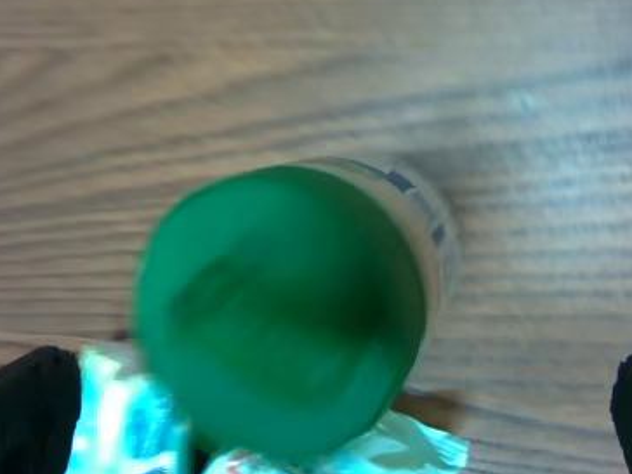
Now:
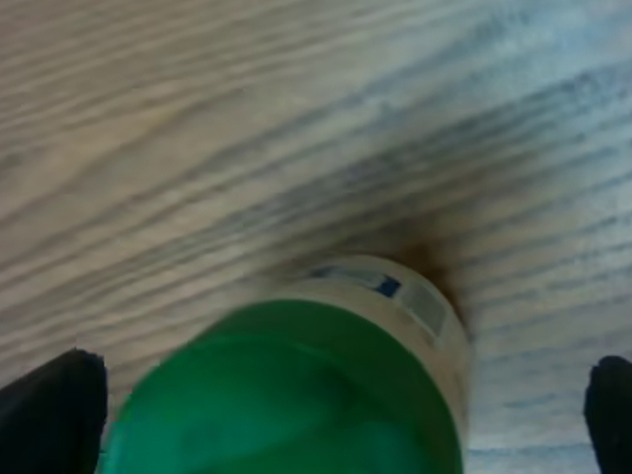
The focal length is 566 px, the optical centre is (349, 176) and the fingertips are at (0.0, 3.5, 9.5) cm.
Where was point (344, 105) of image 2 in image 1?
[485, 93]
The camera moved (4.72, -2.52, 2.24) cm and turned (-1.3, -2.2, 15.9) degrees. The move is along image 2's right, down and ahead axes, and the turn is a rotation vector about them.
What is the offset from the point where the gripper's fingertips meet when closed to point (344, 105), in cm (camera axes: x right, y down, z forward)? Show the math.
In image 1: (485, 93)
Lens distortion: small
Without the rotation = (485, 93) rotated by (1.3, 2.2, -15.9) degrees = (478, 42)
Disparity in x = 478 − 344 = 134 px
Pixels from centre = 478 − 349 = 129 px
Depth = (focal length × move right − pixels from centre × move ahead) / disparity = (566 × 4.72 − 129 × 2.24) / 134 = (2671.52 − 288.96) / 134 = 2382.56 / 134 = 17.8 cm
Right of the camera = (x − centre x) × depth / focal length = (344 − 349) × 17.8 / 566 = -0.2 cm
Down from the camera = (y − centre y) × depth / focal length = (105 − 176) × 17.8 / 566 = -2.2 cm
From the fingertips = (right, down, depth) − fingertips = (-0.2, -2.2, 17.8) − (0.0, 3.5, 9.5) = (-0.2, -5.7, 8.3) cm
Between the fingers? no
